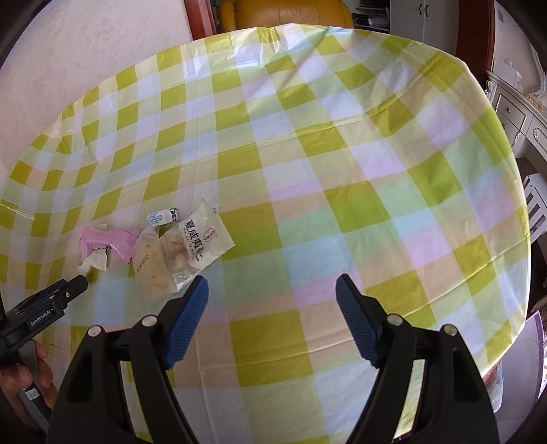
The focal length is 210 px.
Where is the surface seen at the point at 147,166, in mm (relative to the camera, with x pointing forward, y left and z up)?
(289, 202, 95)

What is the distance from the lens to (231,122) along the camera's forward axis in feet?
1.01

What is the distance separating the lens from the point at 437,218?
17.8cm

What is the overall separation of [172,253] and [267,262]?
0.283 ft

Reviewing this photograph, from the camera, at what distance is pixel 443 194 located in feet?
0.60

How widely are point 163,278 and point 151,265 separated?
0.02m

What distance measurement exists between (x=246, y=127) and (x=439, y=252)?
30.4 cm

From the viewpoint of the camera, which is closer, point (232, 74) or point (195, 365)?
point (195, 365)

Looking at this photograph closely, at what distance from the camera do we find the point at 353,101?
0.27 meters

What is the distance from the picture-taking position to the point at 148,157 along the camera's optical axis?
0.986 ft

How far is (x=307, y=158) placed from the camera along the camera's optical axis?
0.25 metres

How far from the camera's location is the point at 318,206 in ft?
0.68

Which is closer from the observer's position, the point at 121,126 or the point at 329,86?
the point at 329,86

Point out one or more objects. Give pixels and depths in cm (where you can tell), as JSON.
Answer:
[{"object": "round table", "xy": [342, 153], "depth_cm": 24.1}, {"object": "yellow chair", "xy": [283, 13]}, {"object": "pink packet", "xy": [105, 240], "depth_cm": 16.9}]

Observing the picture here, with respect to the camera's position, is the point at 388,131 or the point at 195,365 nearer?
the point at 195,365

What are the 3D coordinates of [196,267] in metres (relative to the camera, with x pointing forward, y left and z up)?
(0.166, 0.064, -0.035)

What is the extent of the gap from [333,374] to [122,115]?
55.1cm

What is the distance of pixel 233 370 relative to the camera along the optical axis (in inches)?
5.18
